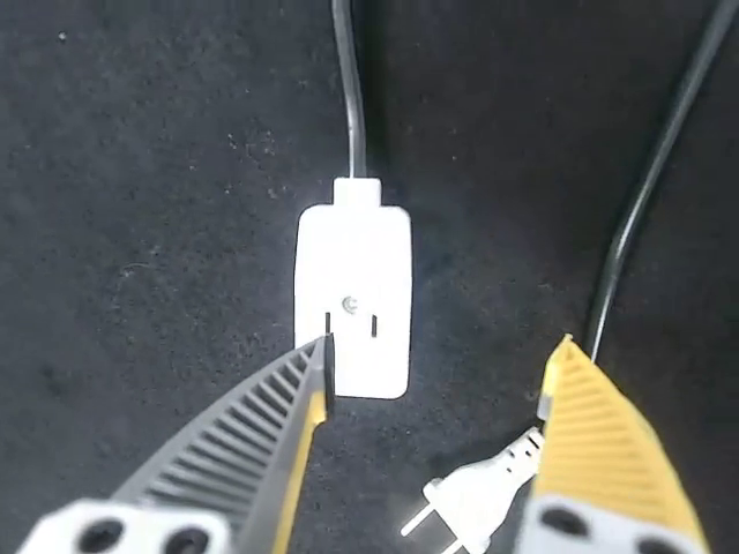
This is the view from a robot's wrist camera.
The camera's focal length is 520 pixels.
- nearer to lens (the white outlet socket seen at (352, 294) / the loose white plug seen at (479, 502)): white outlet socket
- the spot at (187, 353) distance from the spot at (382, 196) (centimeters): 7.9
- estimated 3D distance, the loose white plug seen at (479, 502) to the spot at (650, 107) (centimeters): 11.5
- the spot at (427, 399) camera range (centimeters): 15.9
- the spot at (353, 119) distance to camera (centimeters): 13.6
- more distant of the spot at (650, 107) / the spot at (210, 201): spot at (210, 201)
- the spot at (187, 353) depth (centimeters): 16.5
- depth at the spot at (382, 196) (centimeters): 14.2
